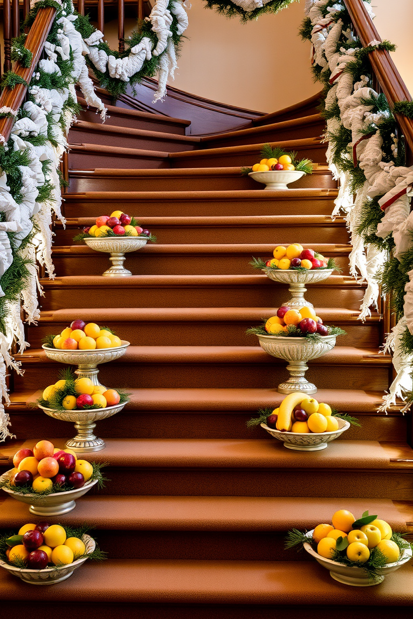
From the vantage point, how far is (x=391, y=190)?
6.57 feet

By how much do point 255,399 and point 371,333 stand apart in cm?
63

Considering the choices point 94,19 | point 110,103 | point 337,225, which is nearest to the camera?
point 337,225

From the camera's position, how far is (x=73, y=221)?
3.18 m

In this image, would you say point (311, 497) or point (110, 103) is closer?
point (311, 497)

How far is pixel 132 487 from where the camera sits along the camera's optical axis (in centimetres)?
219

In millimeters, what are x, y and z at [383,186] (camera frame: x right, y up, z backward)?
(579, 404, -2085)

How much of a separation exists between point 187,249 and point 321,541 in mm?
1580

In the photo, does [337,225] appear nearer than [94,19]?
Yes

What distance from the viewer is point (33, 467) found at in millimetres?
1924

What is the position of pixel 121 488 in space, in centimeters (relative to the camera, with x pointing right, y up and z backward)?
(-29, -61, -219)

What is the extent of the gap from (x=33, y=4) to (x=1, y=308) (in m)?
1.69

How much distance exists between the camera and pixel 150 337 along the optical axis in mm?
2716

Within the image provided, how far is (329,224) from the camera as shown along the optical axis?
3.07 metres

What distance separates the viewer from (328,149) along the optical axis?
303cm

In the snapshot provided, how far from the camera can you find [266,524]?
6.48ft

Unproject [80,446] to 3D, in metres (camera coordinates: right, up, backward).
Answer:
(-0.44, -0.47, -2.20)

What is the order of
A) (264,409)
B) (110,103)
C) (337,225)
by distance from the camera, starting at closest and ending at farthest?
1. (264,409)
2. (337,225)
3. (110,103)

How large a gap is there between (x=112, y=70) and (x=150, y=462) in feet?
7.94

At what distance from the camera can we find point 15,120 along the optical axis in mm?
2336

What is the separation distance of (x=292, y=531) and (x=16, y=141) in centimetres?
161

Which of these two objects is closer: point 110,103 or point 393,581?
point 393,581

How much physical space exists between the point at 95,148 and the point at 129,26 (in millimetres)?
2601
